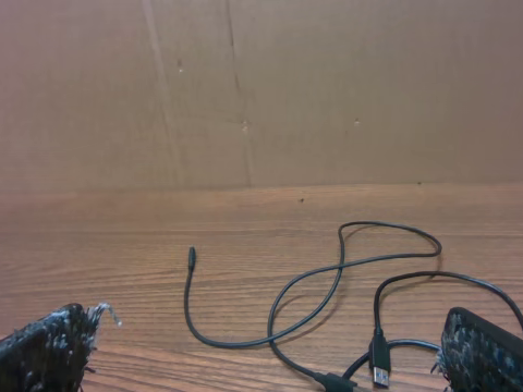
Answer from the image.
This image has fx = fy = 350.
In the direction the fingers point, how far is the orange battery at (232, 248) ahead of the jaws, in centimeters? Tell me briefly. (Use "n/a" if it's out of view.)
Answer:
n/a
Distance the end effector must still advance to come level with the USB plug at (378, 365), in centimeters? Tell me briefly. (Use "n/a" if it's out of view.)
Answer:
Roughly 12.8 centimeters.
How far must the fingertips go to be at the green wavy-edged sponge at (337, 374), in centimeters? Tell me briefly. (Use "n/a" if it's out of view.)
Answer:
n/a
